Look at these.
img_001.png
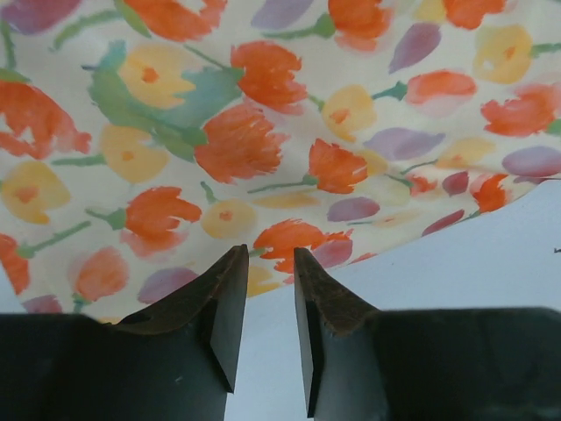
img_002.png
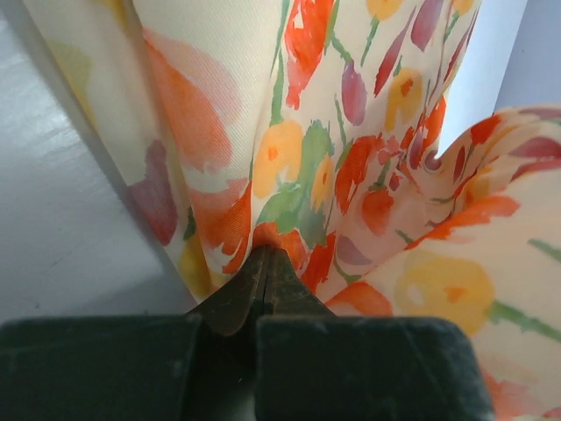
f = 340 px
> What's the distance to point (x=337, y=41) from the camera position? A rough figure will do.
126 millimetres.
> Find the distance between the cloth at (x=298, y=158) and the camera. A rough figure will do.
132 millimetres.
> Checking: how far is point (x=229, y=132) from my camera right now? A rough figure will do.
84 millimetres.
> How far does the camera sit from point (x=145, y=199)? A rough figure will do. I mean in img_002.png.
92 millimetres.
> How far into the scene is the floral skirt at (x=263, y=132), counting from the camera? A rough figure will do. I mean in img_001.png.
170 millimetres.
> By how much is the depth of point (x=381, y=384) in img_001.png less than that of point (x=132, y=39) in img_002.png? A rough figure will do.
39 millimetres.
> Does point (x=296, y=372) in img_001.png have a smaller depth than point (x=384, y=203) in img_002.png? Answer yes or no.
No.
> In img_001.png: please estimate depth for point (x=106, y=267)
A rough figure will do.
186 millimetres.
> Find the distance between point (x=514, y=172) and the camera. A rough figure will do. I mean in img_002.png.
140 millimetres.
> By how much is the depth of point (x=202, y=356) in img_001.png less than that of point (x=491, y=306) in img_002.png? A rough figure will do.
32 millimetres.
